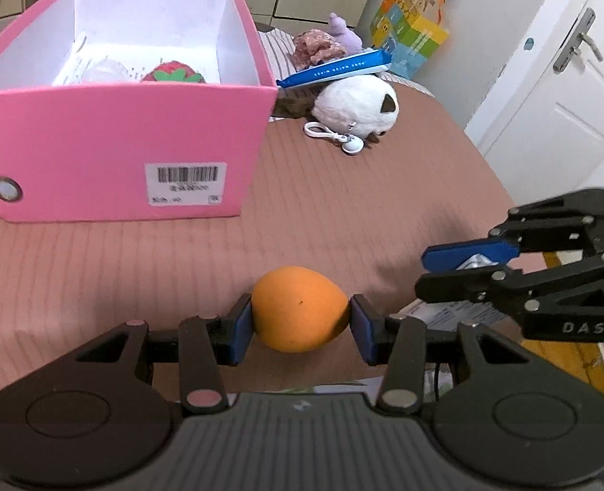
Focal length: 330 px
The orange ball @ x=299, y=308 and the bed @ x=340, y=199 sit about 17.1 cm from each other.
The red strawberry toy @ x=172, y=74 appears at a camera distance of 25.8 cm.
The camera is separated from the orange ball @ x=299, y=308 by 13.3 cm.
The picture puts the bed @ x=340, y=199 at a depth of 28.7 cm.
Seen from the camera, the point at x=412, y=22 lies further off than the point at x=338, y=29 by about 31.6 cm.
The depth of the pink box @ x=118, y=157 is 16.2 cm.
